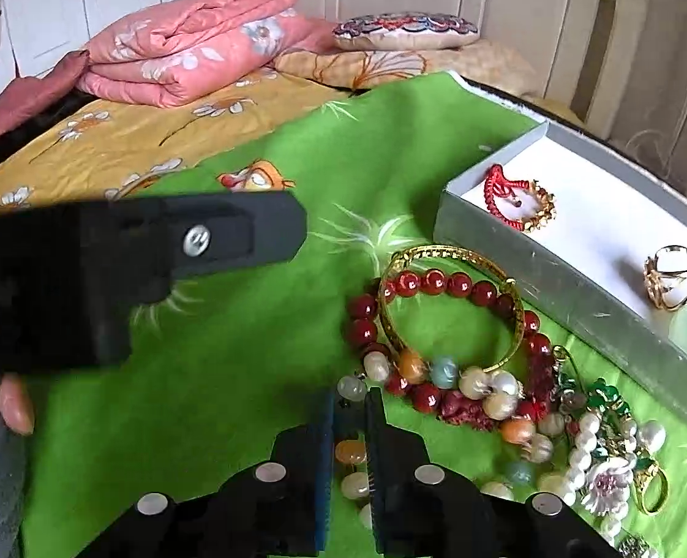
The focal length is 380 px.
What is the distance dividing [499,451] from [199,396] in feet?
0.36

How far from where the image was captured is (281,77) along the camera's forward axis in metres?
0.88

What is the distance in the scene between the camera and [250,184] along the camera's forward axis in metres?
0.21

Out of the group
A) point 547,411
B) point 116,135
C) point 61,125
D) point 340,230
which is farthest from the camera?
point 61,125

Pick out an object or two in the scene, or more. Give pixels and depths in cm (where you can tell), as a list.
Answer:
- pastel bead strand (353, 452)
- red bead bracelet (442, 282)
- grey tray (578, 297): 13.6 cm
- gold ring (671, 277)

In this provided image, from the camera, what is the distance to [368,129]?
276mm

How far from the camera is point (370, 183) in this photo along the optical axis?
219 millimetres

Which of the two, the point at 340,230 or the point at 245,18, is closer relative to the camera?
the point at 340,230

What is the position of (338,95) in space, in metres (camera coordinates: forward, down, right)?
(0.784, -0.416, -0.011)

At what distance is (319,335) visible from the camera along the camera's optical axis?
0.484ft

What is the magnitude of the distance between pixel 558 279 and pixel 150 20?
1059 millimetres

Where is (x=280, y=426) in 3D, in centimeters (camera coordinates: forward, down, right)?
(12.2, 5.0, -2.2)

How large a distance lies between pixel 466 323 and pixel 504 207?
9.1 centimetres

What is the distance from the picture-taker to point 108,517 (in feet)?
0.30

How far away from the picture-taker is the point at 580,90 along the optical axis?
75.8 cm

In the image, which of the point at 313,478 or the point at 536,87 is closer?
the point at 313,478

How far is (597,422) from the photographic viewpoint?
0.10 meters

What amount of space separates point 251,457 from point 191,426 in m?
0.03
